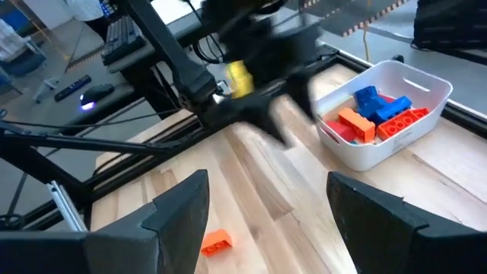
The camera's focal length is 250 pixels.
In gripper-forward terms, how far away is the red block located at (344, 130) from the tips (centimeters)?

30.2 centimeters

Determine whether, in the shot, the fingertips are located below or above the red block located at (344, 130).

below

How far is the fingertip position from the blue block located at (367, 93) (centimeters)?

42.0 centimeters

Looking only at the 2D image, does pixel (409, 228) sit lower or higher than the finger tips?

lower

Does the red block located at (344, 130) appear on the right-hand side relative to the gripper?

yes

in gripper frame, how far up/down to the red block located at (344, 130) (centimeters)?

7.8 centimeters down

